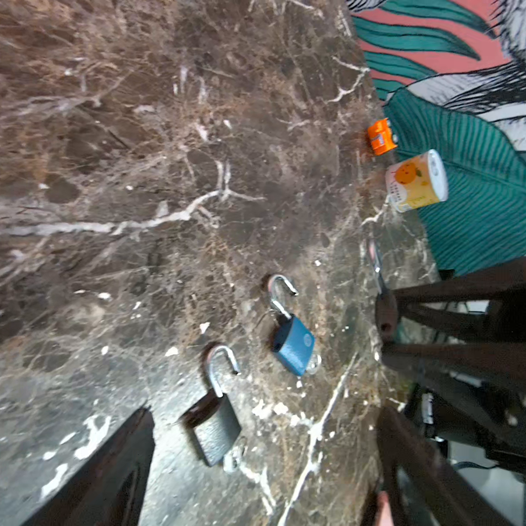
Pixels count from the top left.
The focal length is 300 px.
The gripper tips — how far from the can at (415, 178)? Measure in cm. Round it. about 44 cm
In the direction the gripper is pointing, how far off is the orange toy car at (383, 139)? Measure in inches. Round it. about 15 in
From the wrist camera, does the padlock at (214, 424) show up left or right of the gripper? left
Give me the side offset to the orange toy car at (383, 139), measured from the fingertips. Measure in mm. 183 mm right
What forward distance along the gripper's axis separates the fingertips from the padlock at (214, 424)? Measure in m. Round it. about 0.07 m
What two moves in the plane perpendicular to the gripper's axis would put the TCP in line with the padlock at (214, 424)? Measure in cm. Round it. 3 cm left / 9 cm down
